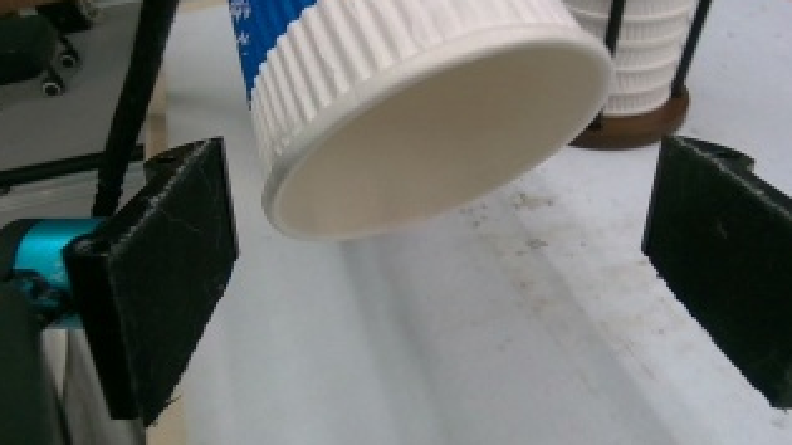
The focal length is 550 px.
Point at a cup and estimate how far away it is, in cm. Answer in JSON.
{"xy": [428, 71], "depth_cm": 7.8}
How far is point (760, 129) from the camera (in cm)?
31.2
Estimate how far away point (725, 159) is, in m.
0.089
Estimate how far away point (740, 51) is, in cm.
38.6
